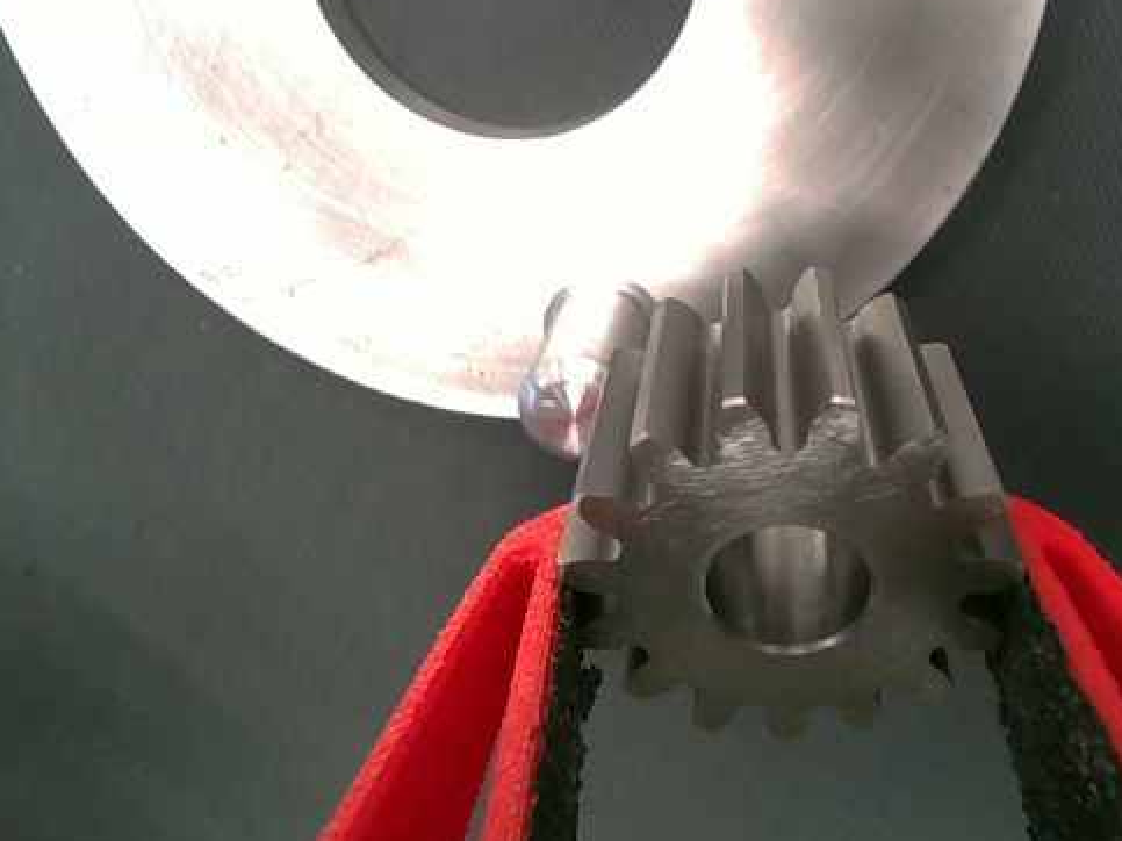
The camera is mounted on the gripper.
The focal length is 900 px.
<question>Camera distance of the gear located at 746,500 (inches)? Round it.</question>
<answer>3 inches.</answer>
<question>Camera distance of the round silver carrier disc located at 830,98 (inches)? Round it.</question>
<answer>5 inches.</answer>
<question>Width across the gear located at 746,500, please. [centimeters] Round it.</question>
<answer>My estimate is 4 centimeters.</answer>
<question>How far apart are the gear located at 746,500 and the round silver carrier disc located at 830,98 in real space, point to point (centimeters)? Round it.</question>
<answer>Straight line: 6 centimeters.</answer>
